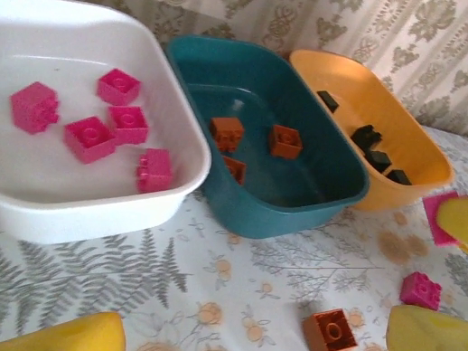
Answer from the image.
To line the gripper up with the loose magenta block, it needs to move 167 millimetres right.
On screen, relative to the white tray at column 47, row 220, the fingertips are lower.
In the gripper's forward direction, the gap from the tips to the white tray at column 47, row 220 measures 119 millimetres.
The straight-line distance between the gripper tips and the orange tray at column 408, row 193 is 346 millimetres.
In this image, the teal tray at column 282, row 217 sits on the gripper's right.
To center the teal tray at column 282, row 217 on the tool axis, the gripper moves 24 millimetres right and 67 millimetres down.
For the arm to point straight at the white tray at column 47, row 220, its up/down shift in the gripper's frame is 35 millimetres down.
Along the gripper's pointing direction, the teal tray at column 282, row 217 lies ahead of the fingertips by 180 millimetres.
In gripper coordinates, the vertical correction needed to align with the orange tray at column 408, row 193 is 93 millimetres down.
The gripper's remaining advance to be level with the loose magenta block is 202 millimetres.
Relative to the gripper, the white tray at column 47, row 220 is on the left.
